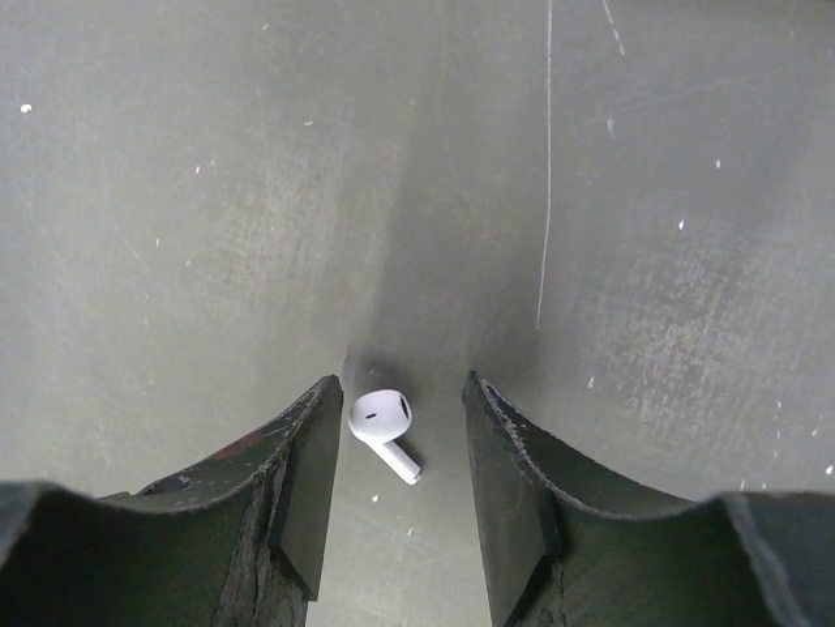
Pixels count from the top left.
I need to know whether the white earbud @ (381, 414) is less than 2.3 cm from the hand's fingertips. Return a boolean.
true

